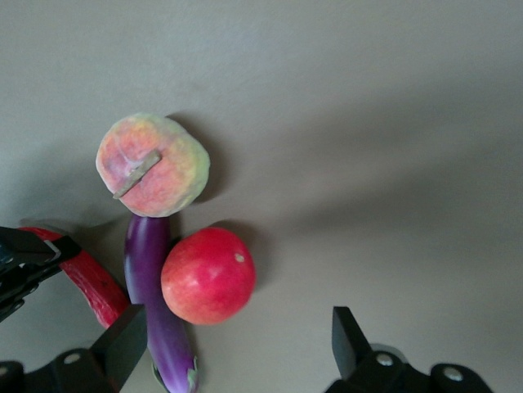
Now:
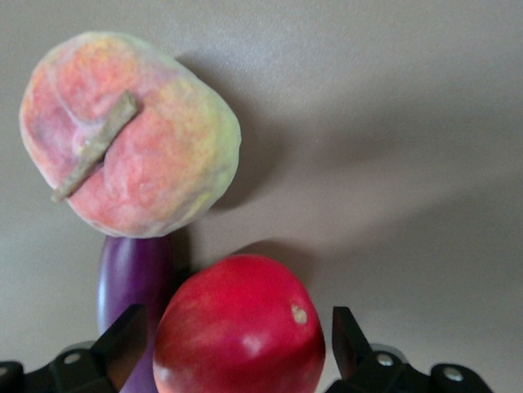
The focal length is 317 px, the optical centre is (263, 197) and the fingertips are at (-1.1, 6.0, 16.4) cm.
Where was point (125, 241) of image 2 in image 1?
[144, 219]
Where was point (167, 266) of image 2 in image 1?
[167, 235]
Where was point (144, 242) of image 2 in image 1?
[154, 221]
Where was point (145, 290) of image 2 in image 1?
[155, 247]
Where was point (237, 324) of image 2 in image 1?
[207, 261]
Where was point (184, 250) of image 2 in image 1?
[176, 226]
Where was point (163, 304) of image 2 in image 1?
[165, 254]
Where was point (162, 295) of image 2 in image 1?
[165, 250]
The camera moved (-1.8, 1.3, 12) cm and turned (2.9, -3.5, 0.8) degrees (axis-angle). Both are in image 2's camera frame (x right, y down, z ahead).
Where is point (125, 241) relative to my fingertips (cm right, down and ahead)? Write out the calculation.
In image 1: (144, 219)
Lens distortion: small
Without the rotation = (144, 219) rotated by (-2.9, 3.5, -0.8) degrees = (166, 236)
Shift in x = 166 - 125 = 41 px
Pixels from centre = 166 - 263 = -97 px
Depth = (focal length * move right - pixels from centre * move ahead) / shift = (317 * (-1.8) - (-97) * 12) / 41 = (-570.6 - (-1164)) / 41 = 593.4 / 41 = 14.5 cm
Right of the camera = (x - centre x) * depth / focal length = (125 - 263) * 14.5 / 317 = -6.3 cm
Down from the camera = (y - centre y) * depth / focal length = (241 - 197) * 14.5 / 317 = 2.0 cm
From the fingertips = (right, down, depth) - fingertips = (-6.3, 2.0, 14.5) - (-1.1, 6.0, 16.4) = (-5.2, -4.0, -1.9) cm
Between the fingers? no
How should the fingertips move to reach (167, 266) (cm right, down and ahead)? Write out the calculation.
In image 1: (167, 235)
Lens distortion: small
Without the rotation = (167, 235) rotated by (-2.9, 3.5, -0.8) degrees = (188, 252)
Shift in x = 188 - 167 = 21 px
Pixels from centre = 188 - 263 = -75 px
Depth = (focal length * move right - pixels from centre * move ahead) / shift = (317 * (-1.8) - (-75) * 12) / 21 = (-570.6 - (-900)) / 21 = 329.4 / 21 = 15.7 cm
Right of the camera = (x - centre x) * depth / focal length = (167 - 263) * 15.7 / 317 = -4.8 cm
Down from the camera = (y - centre y) * depth / focal length = (266 - 197) * 15.7 / 317 = 3.4 cm
From the fingertips = (right, down, depth) - fingertips = (-4.8, 3.4, 15.7) - (-1.1, 6.0, 16.4) = (-3.7, -2.6, -0.7) cm
Between the fingers? no
